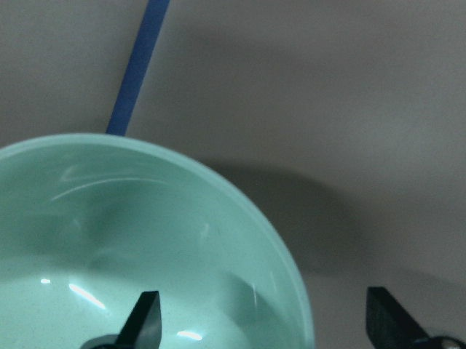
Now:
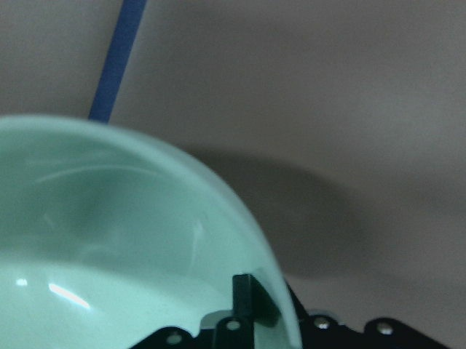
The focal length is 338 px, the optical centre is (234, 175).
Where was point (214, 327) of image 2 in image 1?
on the gripper
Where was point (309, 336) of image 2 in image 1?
on the gripper
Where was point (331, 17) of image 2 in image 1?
[320, 53]
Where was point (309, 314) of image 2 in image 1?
on the gripper
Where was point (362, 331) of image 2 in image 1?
on the gripper
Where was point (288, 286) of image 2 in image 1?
on the gripper
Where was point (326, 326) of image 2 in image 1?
on the gripper
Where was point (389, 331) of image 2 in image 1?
on the gripper
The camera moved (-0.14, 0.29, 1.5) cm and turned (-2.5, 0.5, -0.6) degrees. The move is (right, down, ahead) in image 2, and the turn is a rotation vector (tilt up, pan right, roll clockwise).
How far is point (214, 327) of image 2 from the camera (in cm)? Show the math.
Same point in image 1: it moves with the camera, so can't triangulate
Estimated depth ≈ 11.7 cm
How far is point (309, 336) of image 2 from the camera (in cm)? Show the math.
Same point in image 1: it moves with the camera, so can't triangulate
Estimated depth ≈ 10.6 cm
